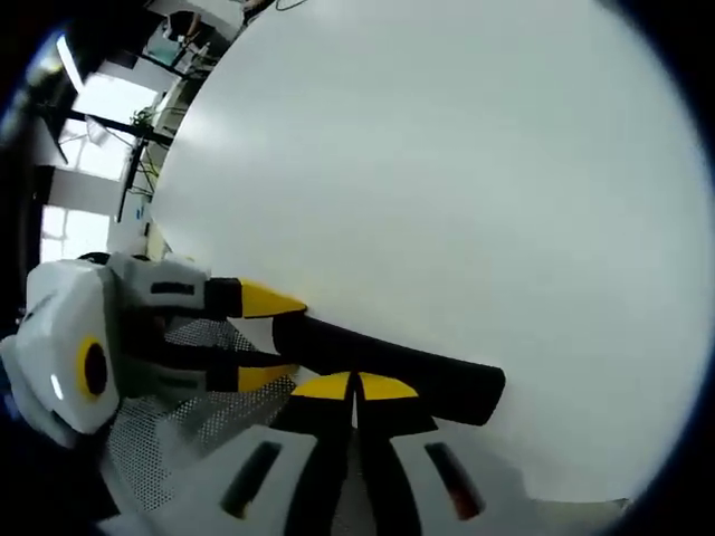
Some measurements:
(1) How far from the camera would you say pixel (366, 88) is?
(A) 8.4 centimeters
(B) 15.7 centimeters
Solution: (B) 15.7 centimeters
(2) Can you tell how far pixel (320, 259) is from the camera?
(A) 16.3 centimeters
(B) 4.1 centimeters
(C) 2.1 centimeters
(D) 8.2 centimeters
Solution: (A) 16.3 centimeters
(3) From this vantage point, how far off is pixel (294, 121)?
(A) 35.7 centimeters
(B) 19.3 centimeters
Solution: (B) 19.3 centimeters
